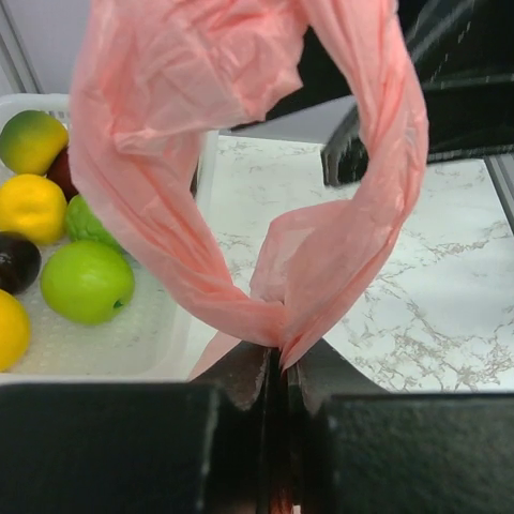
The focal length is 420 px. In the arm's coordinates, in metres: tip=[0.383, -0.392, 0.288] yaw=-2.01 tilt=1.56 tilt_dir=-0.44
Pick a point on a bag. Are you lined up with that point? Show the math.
Bag: pixel (171, 70)
Going straight down, the gripper lands at: (276, 476)
Gap right in the image ≈ -0.026 m
Gap up in the image ≈ 0.006 m
Image right, in the arm's axes = (cos(yaw), sin(yaw)) = (cos(-2.01), sin(-2.01)) = (-0.425, -0.905)
Image up, in the arm's axes = (-sin(yaw), cos(yaw)) = (0.905, -0.425)
Move = gap right × image right + gap up × image up = -0.026 × (-0.425, -0.905) + 0.006 × (0.905, -0.425) = (0.016, 0.021) m
Goal = tip + move = (0.383, -0.392) + (0.016, 0.021) = (0.399, -0.371) m
Distance to move = √(0.016² + 0.021²) = 0.026 m
Lined up (within 0.02 m)? 0.026 ≥ 0.02, so no
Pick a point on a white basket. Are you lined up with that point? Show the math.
White basket: pixel (140, 345)
Going straight down, the gripper lands at: (276, 476)
Gap right in the image ≈ -0.138 m
Gap up in the image ≈ 0.115 m
Image right, in the arm's axes = (cos(yaw), sin(yaw)) = (cos(-2.01), sin(-2.01)) = (-0.425, -0.905)
Image up, in the arm's axes = (-sin(yaw), cos(yaw)) = (0.905, -0.425)
Move = gap right × image right + gap up × image up = -0.138 × (-0.425, -0.905) + 0.115 × (0.905, -0.425) = (0.163, 0.076) m
Goal = tip + move = (0.383, -0.392) + (0.163, 0.076) = (0.546, -0.316) m
Distance to move = √(0.163² + 0.076²) = 0.180 m
Lined up (within 0.02 m)? 0.180 ≥ 0.02, so no
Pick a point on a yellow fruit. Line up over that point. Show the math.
Yellow fruit: pixel (29, 200)
Going straight down, the gripper lands at: (276, 476)
Gap right in the image ≈ -0.265 m
Gap up in the image ≈ 0.240 m
Image right, in the arm's axes = (cos(yaw), sin(yaw)) = (cos(-2.01), sin(-2.01)) = (-0.425, -0.905)
Image up, in the arm's axes = (-sin(yaw), cos(yaw)) = (0.905, -0.425)
Move = gap right × image right + gap up × image up = -0.265 × (-0.425, -0.905) + 0.240 × (0.905, -0.425) = (0.330, 0.138) m
Goal = tip + move = (0.383, -0.392) + (0.330, 0.138) = (0.713, -0.254) m
Distance to move = √(0.330² + 0.138²) = 0.358 m
Lined up before moving (within 0.02 m)? 0.358 ≥ 0.02, so no
